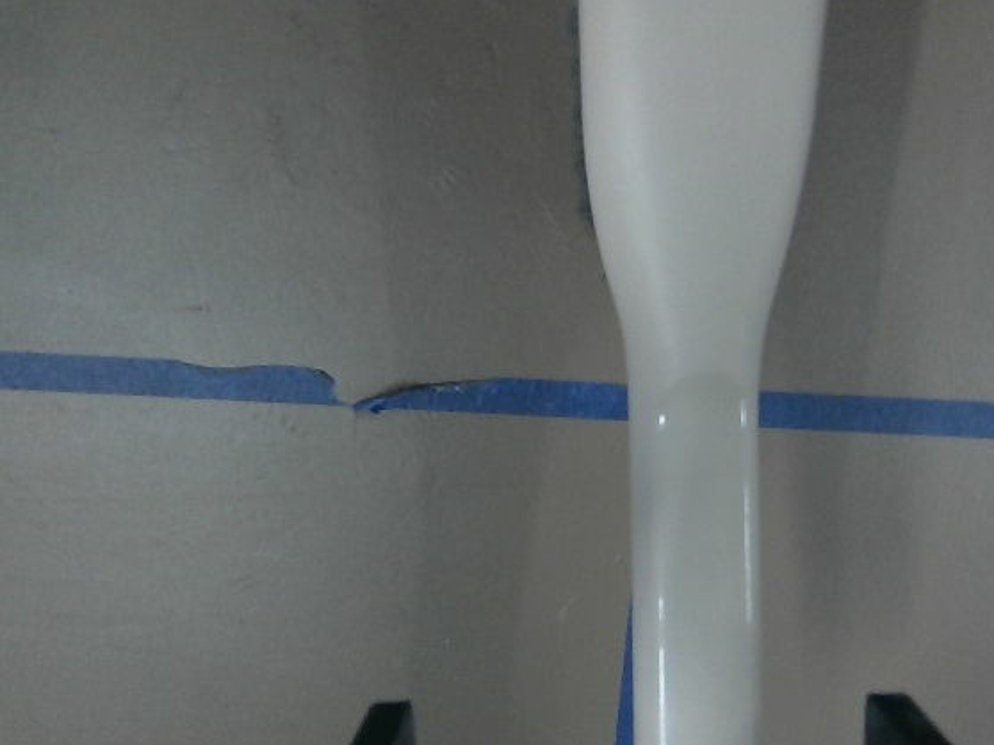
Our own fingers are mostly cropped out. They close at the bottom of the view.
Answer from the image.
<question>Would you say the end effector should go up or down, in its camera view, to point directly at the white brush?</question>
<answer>Up</answer>
